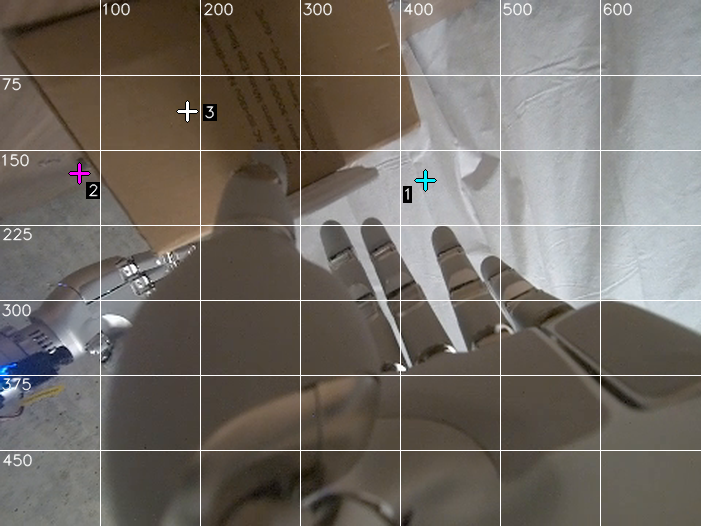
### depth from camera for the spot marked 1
The spot marked 1 has a depth from the camera of 69 centimetres.

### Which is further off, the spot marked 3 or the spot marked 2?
Out of the spot marked 3 and the spot marked 2, the one further from the camera is the spot marked 2.

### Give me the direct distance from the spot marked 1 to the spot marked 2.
distance from the spot marked 1 to the spot marked 2 is roughly 59 centimetres

